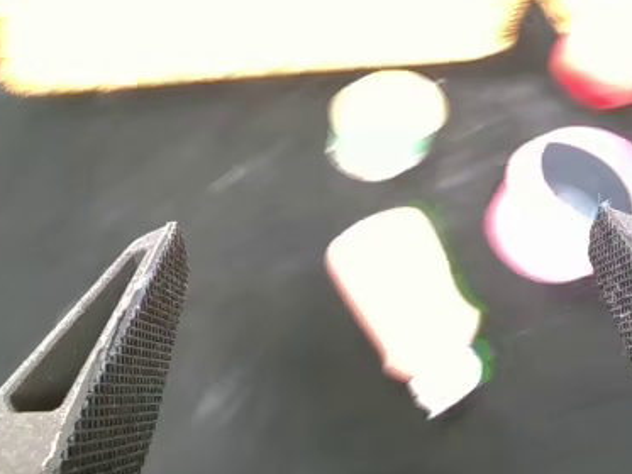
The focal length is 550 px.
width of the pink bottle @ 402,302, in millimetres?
Maybe 60 mm.
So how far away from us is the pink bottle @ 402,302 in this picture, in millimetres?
Estimated at 305 mm.
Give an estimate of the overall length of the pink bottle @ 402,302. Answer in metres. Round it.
Approximately 0.11 m.
